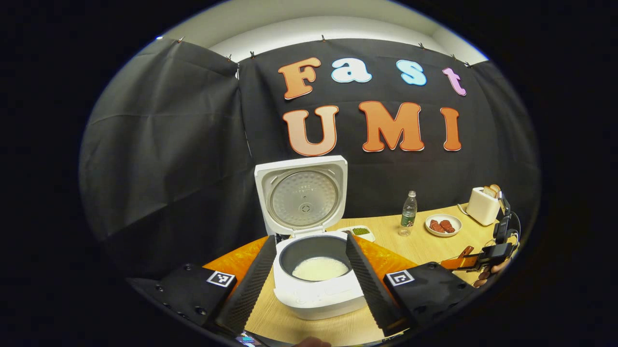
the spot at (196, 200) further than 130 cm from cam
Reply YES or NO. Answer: NO.
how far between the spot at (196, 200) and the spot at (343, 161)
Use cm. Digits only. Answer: 64.6
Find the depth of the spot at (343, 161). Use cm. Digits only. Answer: 39.3
